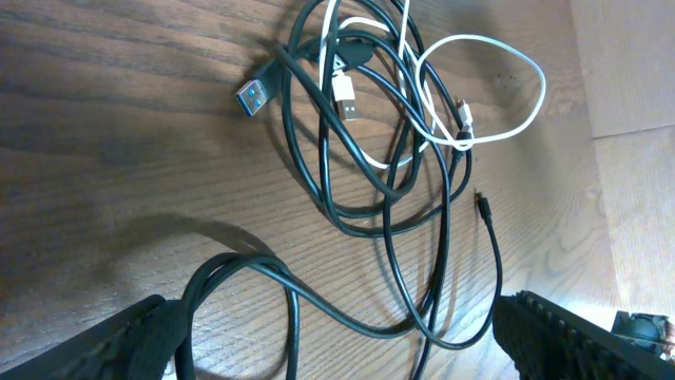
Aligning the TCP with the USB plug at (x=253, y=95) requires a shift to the left.
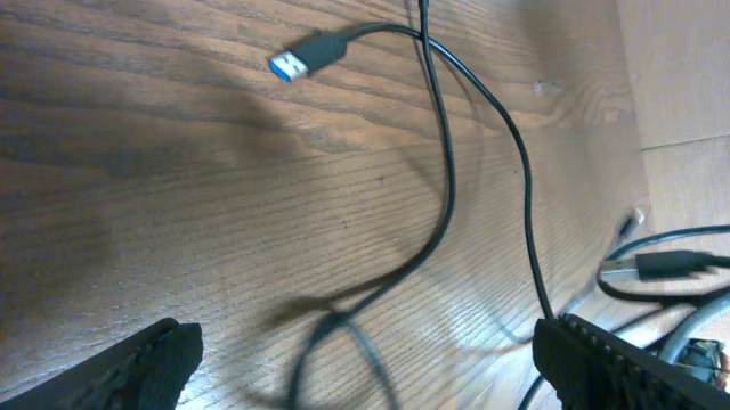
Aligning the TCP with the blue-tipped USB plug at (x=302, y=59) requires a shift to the left.
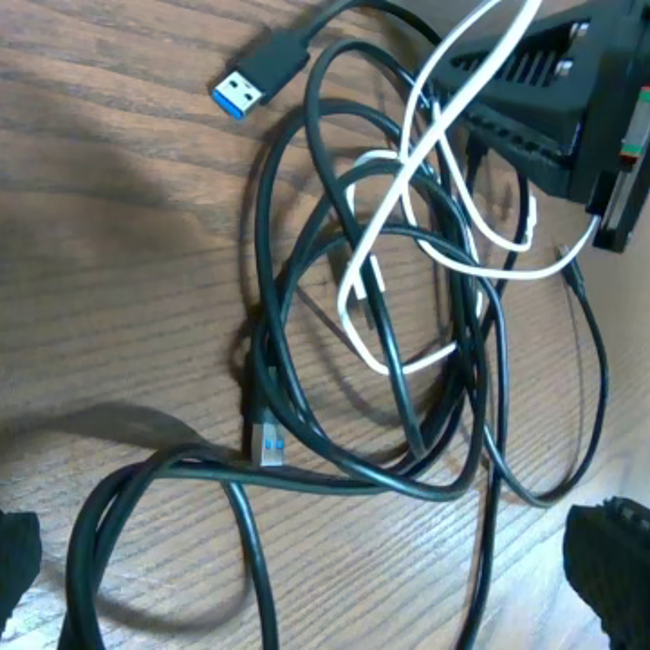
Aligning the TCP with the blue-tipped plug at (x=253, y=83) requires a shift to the left.
